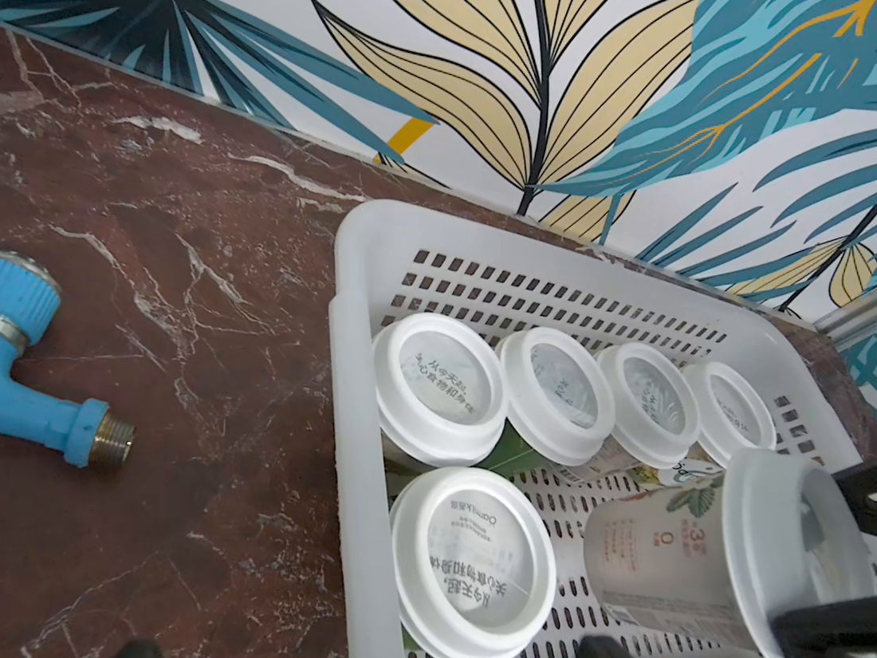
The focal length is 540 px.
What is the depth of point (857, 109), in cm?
48.4
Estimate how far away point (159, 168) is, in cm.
34.6
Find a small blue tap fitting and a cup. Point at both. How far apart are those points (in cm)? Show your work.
Small blue tap fitting: pixel (5, 300), depth ≈ 22.8 cm
Cup: pixel (722, 552), depth ≈ 17.9 cm
Gap in the image plane ≈ 28.5 cm
Depth gap = 22.8 − 17.9 = 4.9 cm
Straight-line distance = √(gap in the image plane² + depth gap²) = √(28.5² + 4.9²) = 28.9 cm
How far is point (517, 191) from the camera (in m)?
0.53
